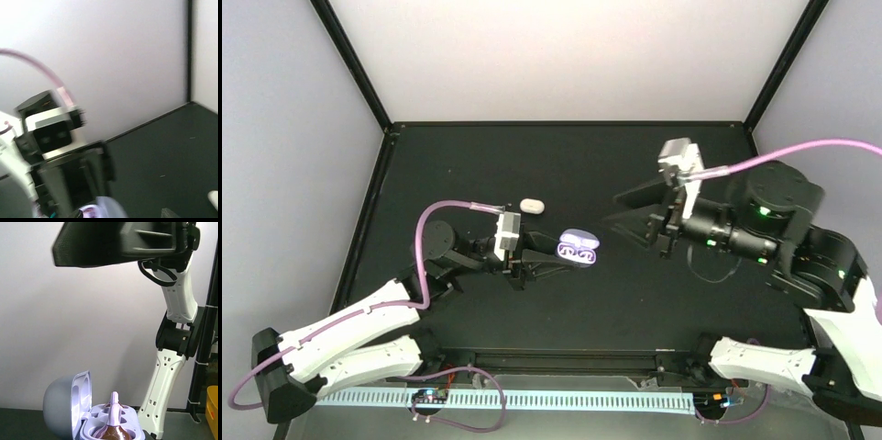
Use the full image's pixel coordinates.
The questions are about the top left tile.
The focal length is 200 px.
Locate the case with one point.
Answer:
(103, 210)

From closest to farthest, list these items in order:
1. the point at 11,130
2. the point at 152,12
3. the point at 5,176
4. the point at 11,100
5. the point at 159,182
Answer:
1. the point at 11,130
2. the point at 159,182
3. the point at 11,100
4. the point at 152,12
5. the point at 5,176

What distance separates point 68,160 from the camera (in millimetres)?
229

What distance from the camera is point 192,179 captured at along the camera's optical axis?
632mm

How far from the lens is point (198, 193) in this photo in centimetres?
59.1

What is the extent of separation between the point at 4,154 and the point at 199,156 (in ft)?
2.07

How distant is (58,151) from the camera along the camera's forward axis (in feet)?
0.81

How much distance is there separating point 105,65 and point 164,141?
1.296 ft

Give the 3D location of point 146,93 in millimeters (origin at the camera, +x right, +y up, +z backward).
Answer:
(181, 73, -938)

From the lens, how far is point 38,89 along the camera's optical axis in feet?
2.41

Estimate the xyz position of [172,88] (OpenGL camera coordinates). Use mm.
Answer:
(325, 103, -988)

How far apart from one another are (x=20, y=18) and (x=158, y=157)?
67.1 centimetres

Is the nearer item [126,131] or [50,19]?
[50,19]

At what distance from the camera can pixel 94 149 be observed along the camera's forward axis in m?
0.24

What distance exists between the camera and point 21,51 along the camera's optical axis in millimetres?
660

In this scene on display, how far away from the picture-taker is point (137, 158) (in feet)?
2.50

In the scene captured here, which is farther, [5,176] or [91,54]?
[5,176]

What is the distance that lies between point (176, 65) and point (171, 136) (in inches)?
13.69
